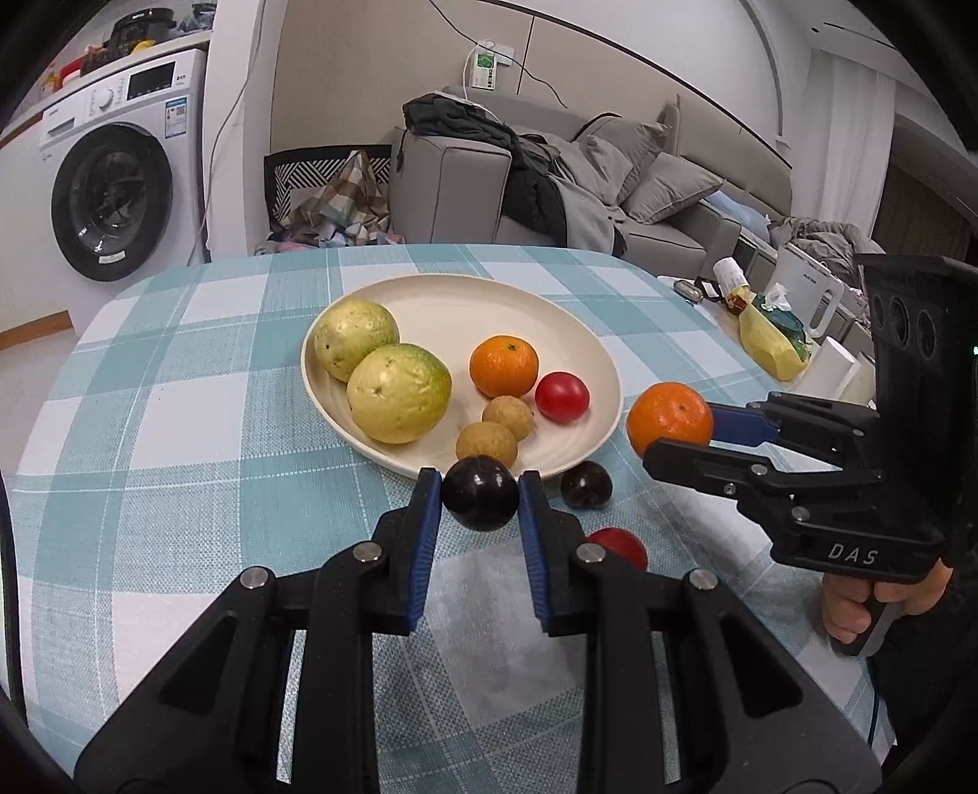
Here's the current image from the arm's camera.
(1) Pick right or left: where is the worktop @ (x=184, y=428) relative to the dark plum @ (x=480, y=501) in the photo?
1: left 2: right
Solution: 1: left
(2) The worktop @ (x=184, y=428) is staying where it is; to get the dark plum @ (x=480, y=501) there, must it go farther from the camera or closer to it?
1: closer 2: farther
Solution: 2: farther
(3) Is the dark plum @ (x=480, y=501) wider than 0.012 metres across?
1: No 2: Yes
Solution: 2: Yes
